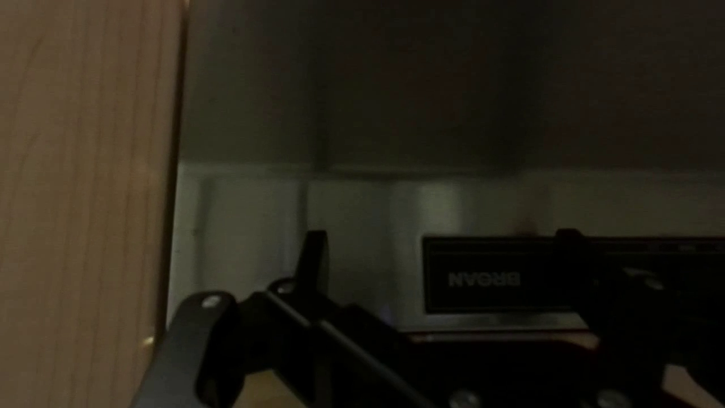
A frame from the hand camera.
In this image, the depth of the point at column 634, row 187 is roughly 7.1 in.
The depth of the black control strip at column 484, row 279 is 6.5 in.
Depth comparison of the point at column 191, row 388 and the point at column 709, row 230: the farther is the point at column 709, row 230.
The 3D distance between the black control strip at column 484, row 279 and the point at column 191, row 388 comes to 4.7 in.
Measured in 3D, the distance from the point at column 709, row 230 to the point at column 184, row 182 is 8.7 in.
